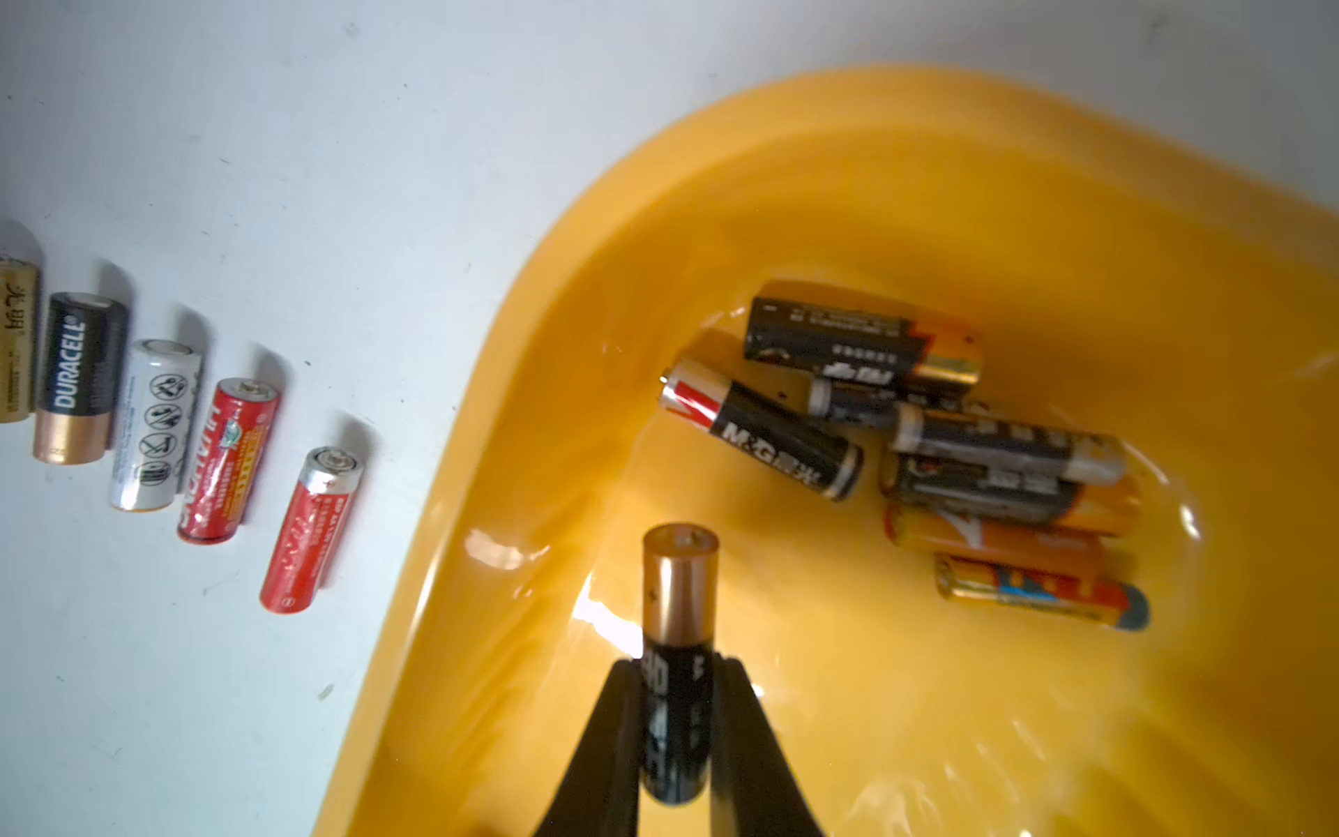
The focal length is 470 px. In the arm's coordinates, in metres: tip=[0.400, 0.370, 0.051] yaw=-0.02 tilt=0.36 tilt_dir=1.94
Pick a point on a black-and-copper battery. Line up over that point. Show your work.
Black-and-copper battery: at (680, 581)
Spot straight below the gripper: (671, 683)
Error right in the image ≈ 0.002 m
Error up in the image ≈ 0.027 m
Image right, in the arm's axes = (cos(yaw), sin(yaw)) = (cos(-0.02), sin(-0.02)) = (1.000, -0.020)
Image up, in the arm's axes = (-sin(yaw), cos(yaw)) = (0.020, 1.000)
Move = error right * image right + error up * image up = 0.002 * (1.000, -0.020) + 0.027 * (0.020, 1.000) = (0.003, 0.027) m
Target = tip + move = (0.400, 0.370) + (0.003, 0.027) = (0.403, 0.397) m
Length of the move = sqrt(0.003^2 + 0.027^2) = 0.027 m
Lined up before the move (within 0.02 m)? 0.027 >= 0.02, so no
